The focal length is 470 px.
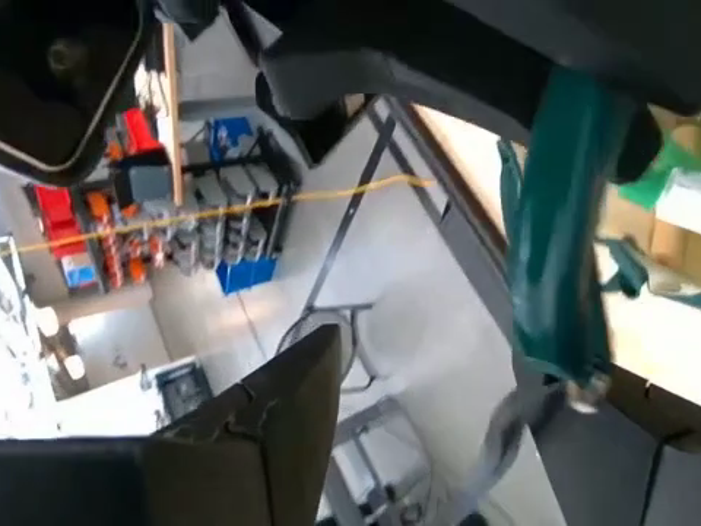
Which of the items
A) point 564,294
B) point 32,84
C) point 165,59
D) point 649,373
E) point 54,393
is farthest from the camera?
point 54,393

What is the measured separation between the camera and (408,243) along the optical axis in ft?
7.107

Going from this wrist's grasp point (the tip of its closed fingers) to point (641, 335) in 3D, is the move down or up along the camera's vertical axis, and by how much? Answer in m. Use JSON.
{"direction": "down", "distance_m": 0.040}

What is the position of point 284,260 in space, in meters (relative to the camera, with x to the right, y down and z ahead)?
(-0.498, -0.015, 3.677)

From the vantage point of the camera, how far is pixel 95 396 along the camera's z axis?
4335mm

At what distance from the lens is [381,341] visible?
264.5cm

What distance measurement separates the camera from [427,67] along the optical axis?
0.084 m

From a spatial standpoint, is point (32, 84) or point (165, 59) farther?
point (165, 59)

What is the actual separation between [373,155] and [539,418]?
7.230 feet

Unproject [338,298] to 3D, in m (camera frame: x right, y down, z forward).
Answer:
(-0.071, 0.227, 3.013)

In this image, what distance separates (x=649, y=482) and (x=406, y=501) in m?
2.838

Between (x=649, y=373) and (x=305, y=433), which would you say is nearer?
(x=305, y=433)

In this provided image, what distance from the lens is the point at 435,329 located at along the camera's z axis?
7.031ft

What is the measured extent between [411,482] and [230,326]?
9.369 ft

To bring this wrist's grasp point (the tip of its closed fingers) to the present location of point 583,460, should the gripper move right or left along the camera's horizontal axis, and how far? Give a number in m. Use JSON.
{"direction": "right", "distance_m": 0.019}

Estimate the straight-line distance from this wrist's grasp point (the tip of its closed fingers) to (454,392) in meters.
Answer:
2.163

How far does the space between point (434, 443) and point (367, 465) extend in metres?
0.602

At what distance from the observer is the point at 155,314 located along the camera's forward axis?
4.862 metres

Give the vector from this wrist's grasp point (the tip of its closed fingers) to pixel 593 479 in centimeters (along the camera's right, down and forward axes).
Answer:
(1.9, 1.4, -3.8)

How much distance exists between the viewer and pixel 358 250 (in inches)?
102.59

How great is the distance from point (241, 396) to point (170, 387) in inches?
199.12

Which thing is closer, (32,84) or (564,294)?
(564,294)

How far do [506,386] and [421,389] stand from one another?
26.03 inches

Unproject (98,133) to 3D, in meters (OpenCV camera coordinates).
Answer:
(-0.052, -0.027, 0.102)

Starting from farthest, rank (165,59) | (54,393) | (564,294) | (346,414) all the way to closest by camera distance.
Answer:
1. (54,393)
2. (346,414)
3. (165,59)
4. (564,294)

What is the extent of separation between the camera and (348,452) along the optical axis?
2.890 m

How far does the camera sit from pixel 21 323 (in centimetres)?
411.3
